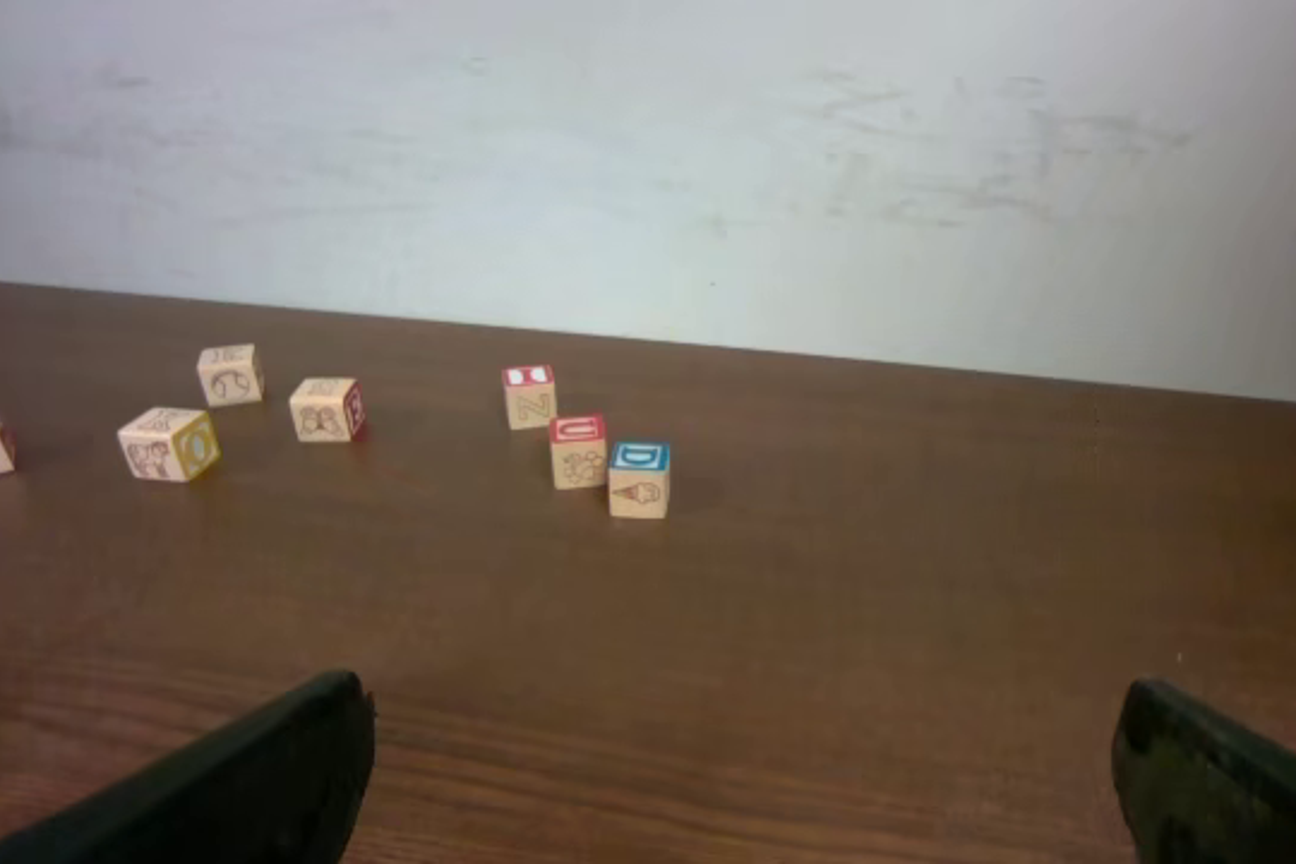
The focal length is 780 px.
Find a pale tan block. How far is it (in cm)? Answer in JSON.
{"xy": [166, 440], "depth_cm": 41.7}
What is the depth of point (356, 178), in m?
0.600
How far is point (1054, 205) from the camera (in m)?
0.560
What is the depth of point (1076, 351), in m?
0.613
